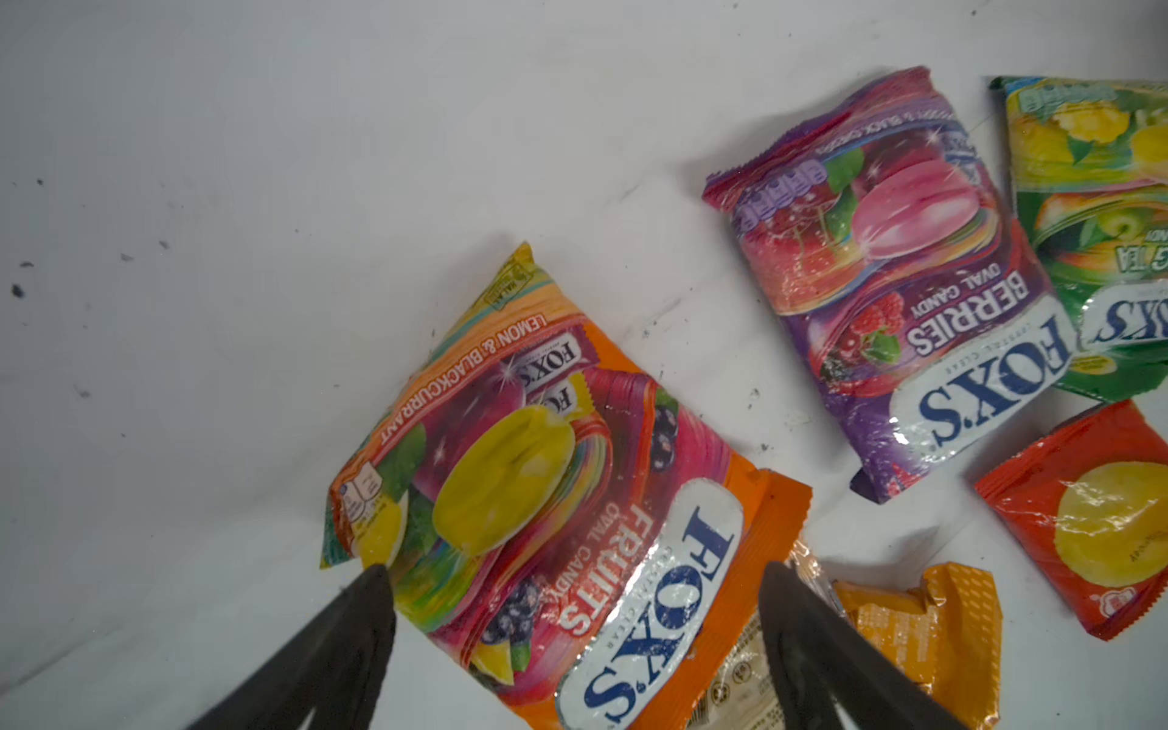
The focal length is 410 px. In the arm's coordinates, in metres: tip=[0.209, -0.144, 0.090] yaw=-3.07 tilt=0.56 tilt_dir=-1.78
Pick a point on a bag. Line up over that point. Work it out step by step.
Bag: pixel (573, 530)
Spot straight below the gripper: (558, 528)
Gap right in the picture ≈ 0.005 m
Gap up in the picture ≈ 0.000 m
Picture right, in the arm's axes = (cos(yaw), sin(yaw)) = (cos(-3.07), sin(-3.07)) = (-0.997, -0.072)
Picture up, in the arm's axes = (-sin(yaw), cos(yaw)) = (0.072, -0.997)
Move = gap right × picture right + gap up × picture up = 0.005 × (-0.997, -0.072) + 0.000 × (0.072, -0.997) = (-0.005, 0.000) m
New position = tip + move = (0.209, -0.144) + (-0.005, 0.000) = (0.204, -0.144) m
Distance to move = √((-0.005)² + 0.000²) = 0.005 m
Already lined up (within 0.02 m)? 0.005 < 0.02, so yes
